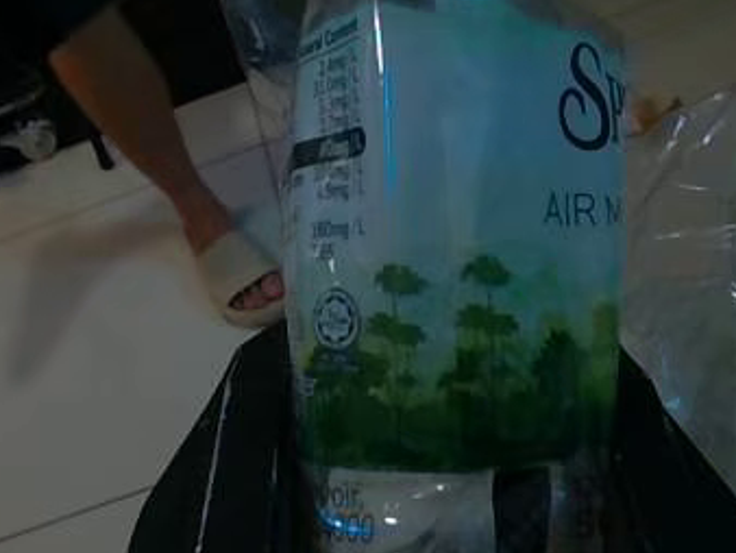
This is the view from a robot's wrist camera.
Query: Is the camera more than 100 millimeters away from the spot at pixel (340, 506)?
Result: No
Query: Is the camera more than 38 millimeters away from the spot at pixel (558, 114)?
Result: Yes
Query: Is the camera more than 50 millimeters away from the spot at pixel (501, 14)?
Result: Yes
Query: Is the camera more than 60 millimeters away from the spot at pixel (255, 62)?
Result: Yes
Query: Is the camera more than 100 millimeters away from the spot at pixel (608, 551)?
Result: No
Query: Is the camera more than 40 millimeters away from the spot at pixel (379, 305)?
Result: Yes
